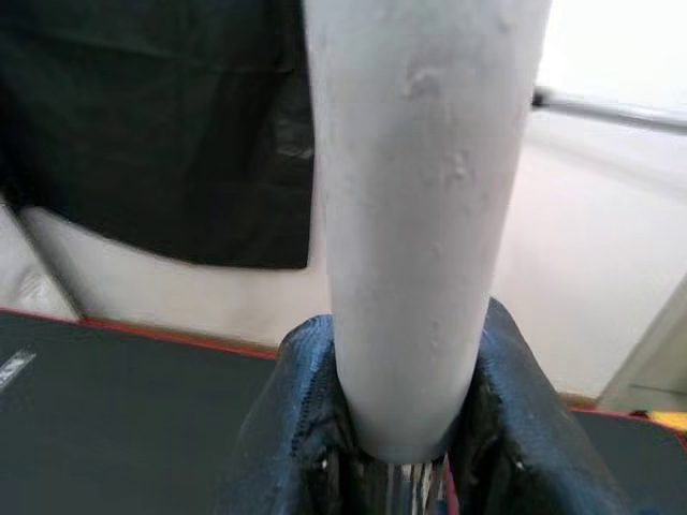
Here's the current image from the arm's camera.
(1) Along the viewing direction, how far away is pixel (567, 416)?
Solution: 6.1 cm from the camera.
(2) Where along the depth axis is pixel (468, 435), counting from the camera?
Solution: Roughly 6.8 cm from the viewpoint.
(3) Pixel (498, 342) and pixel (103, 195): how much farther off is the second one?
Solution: I'd say 74.1 cm.
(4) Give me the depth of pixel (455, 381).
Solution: It's about 6.4 cm away.
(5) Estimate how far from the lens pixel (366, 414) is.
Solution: Looks like 6.7 cm.
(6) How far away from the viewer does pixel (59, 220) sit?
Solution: The camera is 89.3 cm from pixel (59, 220).
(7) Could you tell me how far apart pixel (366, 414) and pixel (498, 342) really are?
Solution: About 2.4 cm, straight-line.
